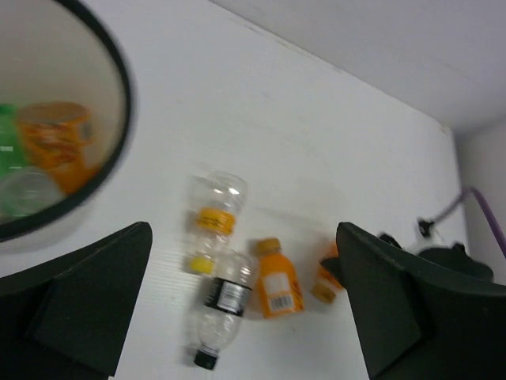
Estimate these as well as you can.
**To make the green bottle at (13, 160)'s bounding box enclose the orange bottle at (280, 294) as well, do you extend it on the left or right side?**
right

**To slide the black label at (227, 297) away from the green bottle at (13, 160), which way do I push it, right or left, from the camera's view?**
right

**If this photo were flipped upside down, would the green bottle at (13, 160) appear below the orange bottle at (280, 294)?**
yes

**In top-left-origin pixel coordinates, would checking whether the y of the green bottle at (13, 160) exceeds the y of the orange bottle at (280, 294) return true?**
no

